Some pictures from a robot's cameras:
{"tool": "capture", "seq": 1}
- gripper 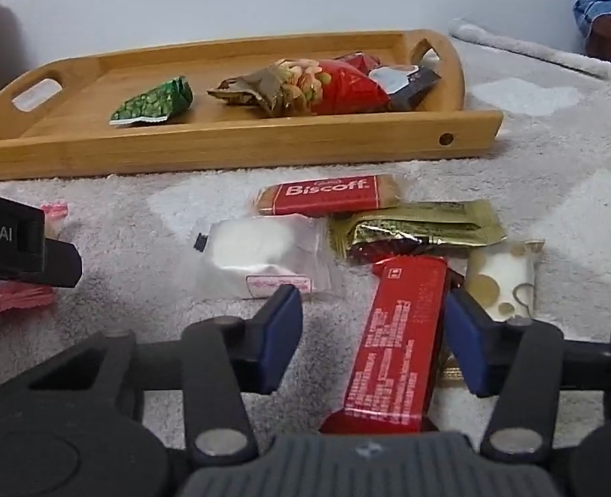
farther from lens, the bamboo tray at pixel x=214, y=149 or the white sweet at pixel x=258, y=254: The bamboo tray
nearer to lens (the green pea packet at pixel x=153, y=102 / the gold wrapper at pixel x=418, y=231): The gold wrapper
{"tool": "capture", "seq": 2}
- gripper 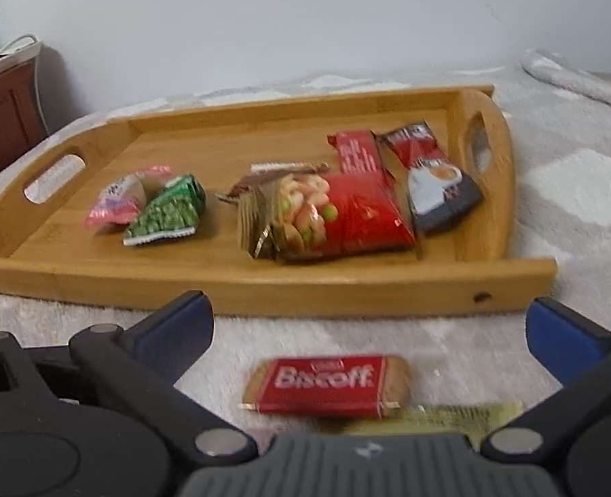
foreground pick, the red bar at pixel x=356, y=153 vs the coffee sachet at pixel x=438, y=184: The coffee sachet
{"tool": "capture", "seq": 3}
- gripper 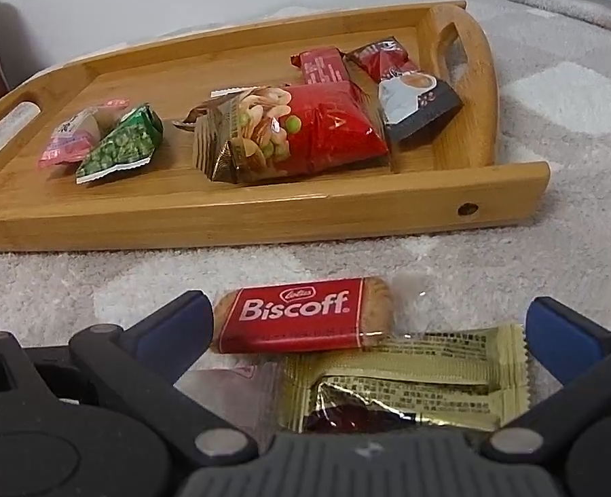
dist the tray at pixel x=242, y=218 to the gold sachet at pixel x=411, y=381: 96 mm
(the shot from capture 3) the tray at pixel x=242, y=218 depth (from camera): 204 mm
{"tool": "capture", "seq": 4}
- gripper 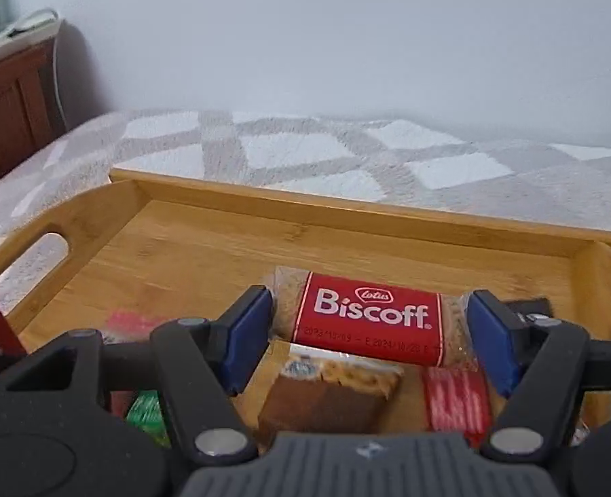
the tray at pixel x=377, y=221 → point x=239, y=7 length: 354 mm
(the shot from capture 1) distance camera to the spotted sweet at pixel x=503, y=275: 181 mm
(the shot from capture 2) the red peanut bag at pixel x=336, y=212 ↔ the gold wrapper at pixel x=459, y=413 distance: 110 mm
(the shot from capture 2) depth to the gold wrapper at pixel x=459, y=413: 174 mm
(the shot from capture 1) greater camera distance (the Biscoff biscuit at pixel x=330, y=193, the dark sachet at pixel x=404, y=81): The dark sachet
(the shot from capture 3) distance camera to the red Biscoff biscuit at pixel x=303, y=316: 168 mm
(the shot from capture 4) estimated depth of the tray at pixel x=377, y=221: 313 mm
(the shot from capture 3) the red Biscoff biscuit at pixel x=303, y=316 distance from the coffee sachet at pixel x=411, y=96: 124 mm
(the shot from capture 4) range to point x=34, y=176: 480 mm
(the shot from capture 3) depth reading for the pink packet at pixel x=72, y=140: 279 mm
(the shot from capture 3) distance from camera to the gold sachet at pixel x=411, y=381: 146 mm
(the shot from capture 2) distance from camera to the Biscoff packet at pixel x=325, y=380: 194 mm
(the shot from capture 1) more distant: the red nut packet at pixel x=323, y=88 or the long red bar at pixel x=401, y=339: The red nut packet
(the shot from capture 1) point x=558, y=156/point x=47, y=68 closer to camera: Point x=558, y=156
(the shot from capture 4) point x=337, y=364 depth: 232 mm
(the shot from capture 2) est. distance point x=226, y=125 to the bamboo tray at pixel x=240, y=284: 267 mm
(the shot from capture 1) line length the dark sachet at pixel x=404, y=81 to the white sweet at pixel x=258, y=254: 174 mm
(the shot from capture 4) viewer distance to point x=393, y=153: 454 mm
